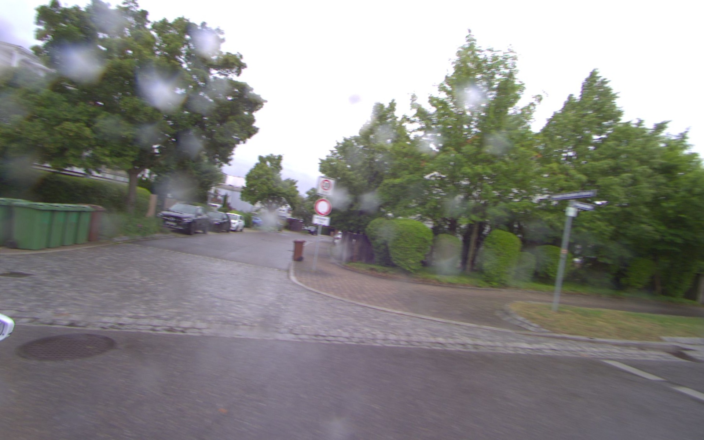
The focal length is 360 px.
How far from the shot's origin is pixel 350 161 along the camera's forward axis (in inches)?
896

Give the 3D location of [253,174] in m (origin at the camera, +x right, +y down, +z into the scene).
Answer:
(-12.80, -6.76, 46.14)

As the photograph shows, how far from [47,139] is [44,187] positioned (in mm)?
4717

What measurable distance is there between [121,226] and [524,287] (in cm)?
1480

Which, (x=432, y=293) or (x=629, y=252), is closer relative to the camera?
(x=432, y=293)

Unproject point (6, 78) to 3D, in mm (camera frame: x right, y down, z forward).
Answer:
(-10981, -4602, 11449)

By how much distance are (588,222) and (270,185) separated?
35.2 m

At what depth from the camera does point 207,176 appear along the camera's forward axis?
100.0ft

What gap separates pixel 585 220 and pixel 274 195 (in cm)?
3527

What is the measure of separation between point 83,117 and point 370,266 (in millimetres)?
11255

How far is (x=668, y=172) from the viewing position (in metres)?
15.6

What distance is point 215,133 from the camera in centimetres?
1716

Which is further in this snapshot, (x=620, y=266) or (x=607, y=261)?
(x=620, y=266)

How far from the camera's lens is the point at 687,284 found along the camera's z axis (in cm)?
1790

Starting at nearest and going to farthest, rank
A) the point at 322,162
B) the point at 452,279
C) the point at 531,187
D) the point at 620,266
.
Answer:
the point at 452,279
the point at 531,187
the point at 620,266
the point at 322,162

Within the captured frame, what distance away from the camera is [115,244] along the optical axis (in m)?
11.4

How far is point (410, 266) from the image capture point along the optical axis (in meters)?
14.3

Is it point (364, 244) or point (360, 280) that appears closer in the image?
point (360, 280)

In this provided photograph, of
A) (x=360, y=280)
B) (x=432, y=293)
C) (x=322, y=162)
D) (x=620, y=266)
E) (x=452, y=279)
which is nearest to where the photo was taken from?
(x=432, y=293)

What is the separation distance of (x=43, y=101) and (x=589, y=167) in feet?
60.5

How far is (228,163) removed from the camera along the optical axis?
1629 centimetres

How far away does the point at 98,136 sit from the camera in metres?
10.9

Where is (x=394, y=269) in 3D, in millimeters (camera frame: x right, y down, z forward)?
(1732, 1616, 15412)
